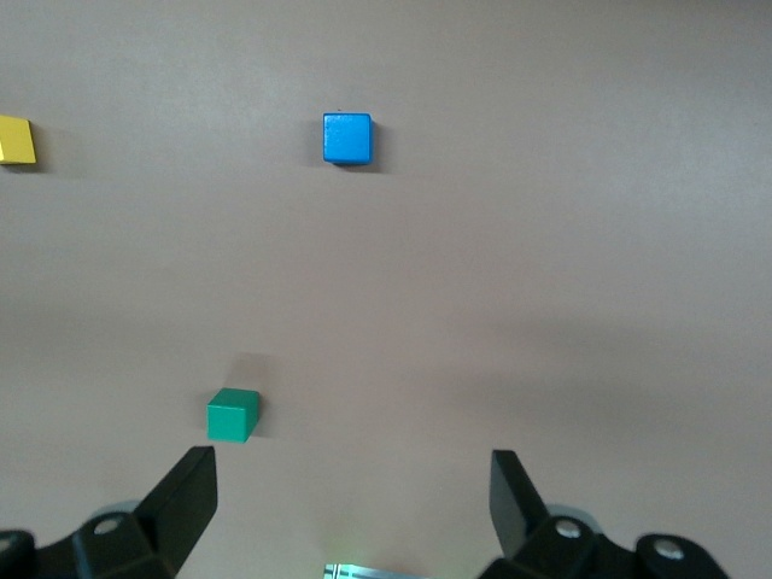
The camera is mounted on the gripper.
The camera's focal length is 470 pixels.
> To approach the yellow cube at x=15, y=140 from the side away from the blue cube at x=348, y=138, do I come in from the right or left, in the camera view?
left
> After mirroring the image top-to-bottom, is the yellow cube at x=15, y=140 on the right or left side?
left
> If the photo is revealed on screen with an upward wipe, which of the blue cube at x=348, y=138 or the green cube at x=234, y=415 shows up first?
the green cube
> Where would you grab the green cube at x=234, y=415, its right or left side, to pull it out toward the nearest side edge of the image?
left
